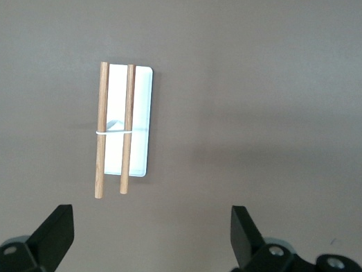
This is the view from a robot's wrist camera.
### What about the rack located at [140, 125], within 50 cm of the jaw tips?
yep

